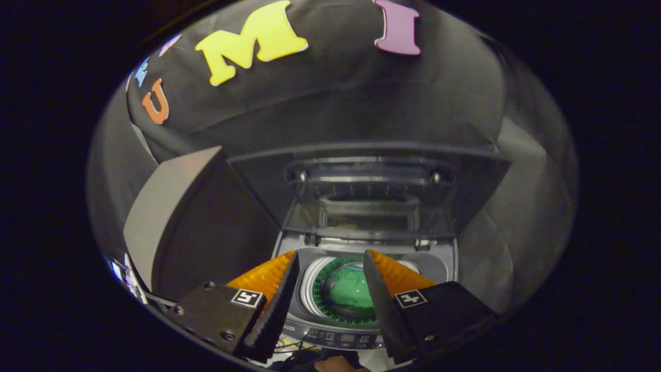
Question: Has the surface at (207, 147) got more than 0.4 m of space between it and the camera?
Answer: yes

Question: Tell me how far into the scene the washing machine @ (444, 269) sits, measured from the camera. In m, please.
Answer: Close to 0.216 m.

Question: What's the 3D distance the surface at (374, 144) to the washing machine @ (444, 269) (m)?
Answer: Approximately 0.278 m.

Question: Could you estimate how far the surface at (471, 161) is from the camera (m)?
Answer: Its depth is about 0.130 m.

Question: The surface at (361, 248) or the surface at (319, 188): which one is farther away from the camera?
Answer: The farther one is the surface at (361, 248).

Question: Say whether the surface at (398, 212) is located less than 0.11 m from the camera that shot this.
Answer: no

